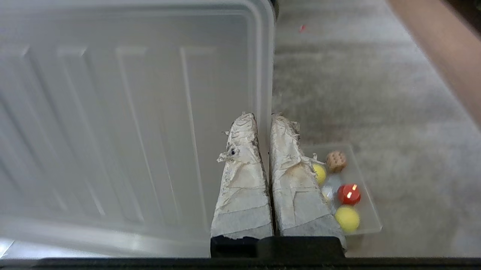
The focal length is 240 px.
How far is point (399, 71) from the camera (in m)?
1.035
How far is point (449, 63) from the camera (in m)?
1.060
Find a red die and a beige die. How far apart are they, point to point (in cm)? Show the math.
Red die: at (348, 194), depth: about 68.6 cm
Beige die: at (336, 161), depth: about 74.2 cm
Difference across the image: about 9.0 cm
Depth difference = 74.2 - 68.6 = 5.6 cm
Total distance = sqrt(difference across the image^2 + depth difference^2) = sqrt(9.0^2 + 5.6^2) = 10.6 cm
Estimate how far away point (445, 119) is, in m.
0.893
